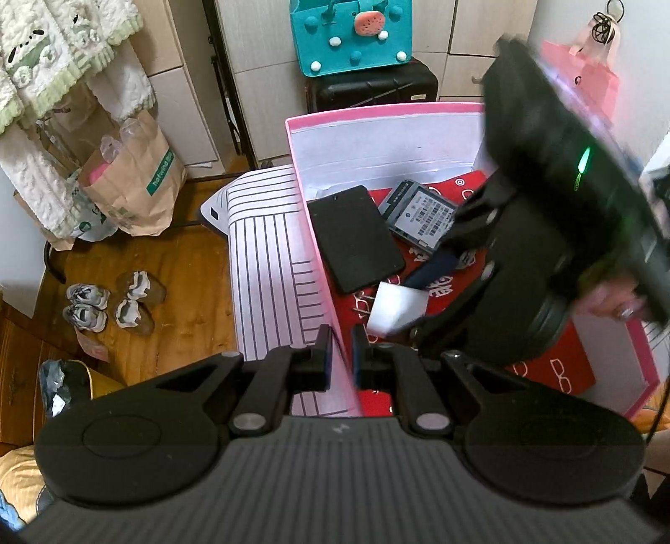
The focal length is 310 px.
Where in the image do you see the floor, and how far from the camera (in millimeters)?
(167, 268), 1049 millimeters

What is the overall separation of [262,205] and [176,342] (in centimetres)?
81.2

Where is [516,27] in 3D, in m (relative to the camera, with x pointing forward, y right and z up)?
(0.760, 0.649, 0.841)

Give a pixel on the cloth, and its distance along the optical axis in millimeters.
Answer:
[268,260], 291 millimeters

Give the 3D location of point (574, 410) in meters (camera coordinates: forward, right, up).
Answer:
(0.052, 0.057, -0.037)

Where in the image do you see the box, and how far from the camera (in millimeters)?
[377,114], 246 millimeters

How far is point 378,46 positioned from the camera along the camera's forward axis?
663mm

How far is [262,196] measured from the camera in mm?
332

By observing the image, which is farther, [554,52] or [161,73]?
[161,73]

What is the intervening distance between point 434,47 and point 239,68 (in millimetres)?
641

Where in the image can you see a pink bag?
[586,70]

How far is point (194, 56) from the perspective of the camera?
0.835m

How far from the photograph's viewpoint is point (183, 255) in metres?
1.071

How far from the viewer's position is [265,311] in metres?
0.265

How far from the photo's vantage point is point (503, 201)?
0.161 m

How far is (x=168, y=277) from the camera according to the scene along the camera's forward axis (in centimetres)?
103.2

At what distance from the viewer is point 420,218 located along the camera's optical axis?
0.284 m

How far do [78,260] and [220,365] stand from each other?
1.531 metres

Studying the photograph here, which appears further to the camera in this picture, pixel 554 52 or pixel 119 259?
pixel 119 259

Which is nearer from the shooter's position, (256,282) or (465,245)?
(465,245)

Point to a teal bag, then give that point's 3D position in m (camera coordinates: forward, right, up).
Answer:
[351, 33], at (0.615, 0.033, 0.547)

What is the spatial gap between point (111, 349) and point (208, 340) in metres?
0.421
